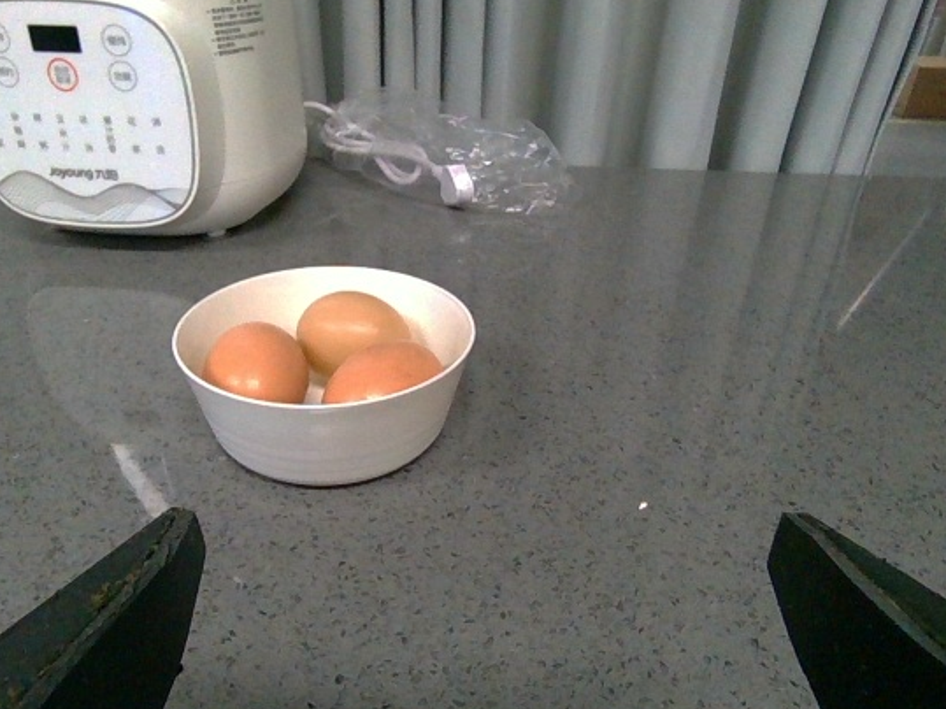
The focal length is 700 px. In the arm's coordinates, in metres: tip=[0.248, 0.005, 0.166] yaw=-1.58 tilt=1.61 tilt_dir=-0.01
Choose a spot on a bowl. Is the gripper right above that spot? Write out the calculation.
Bowl: pixel (313, 443)
Going straight down, the gripper lands: below the image
Gap right in the image ≈ -0.046 m
Gap up in the image ≈ 0.126 m
Image right, in the arm's axes = (cos(yaw), sin(yaw)) = (cos(-1.58), sin(-1.58)) = (-0.009, -1.000)
Image up, in the arm's axes = (-sin(yaw), cos(yaw)) = (1.000, -0.009)
Move = gap right × image right + gap up × image up = -0.046 × (-0.009, -1.000) + 0.126 × (1.000, -0.009) = (0.126, 0.045) m
Goal = tip + move = (0.248, 0.005) + (0.126, 0.045) = (0.374, 0.050) m
Length of the move = √(0.126² + 0.045²) = 0.134 m
Lined up (within 0.02 m)? 0.134 ≥ 0.02, so no
